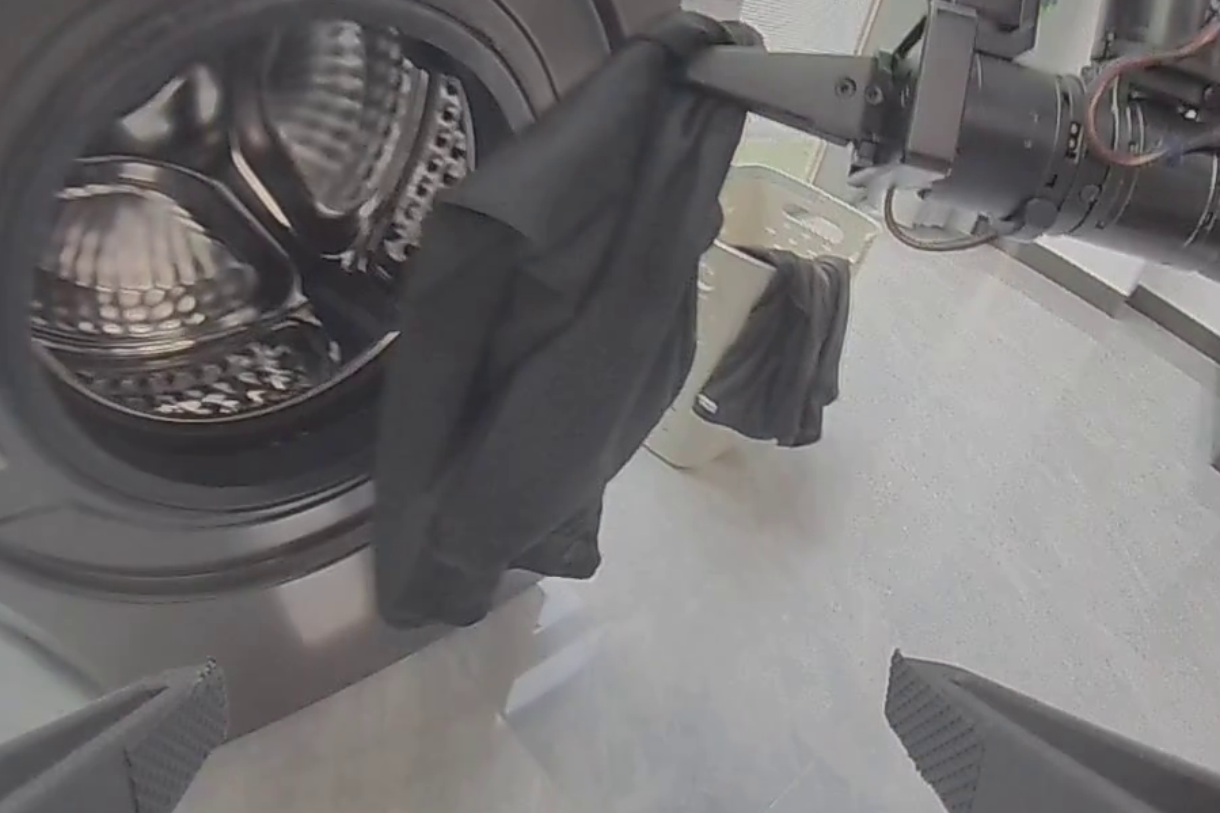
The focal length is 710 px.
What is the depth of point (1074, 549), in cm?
101.4
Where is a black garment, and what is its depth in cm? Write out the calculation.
Position in the image: (772, 387)
Opposite edges: (752, 437), (818, 256)
Span in pixels = sqrt((818 - 752)**2 + (437 - 256)**2) = 193 px
Physical span ~ 24.0 cm
Depth = focal length * physical span / span in pixels = 710 * 24.0 / 193 = 88.3 cm
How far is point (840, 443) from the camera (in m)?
1.15
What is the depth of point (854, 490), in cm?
104.3
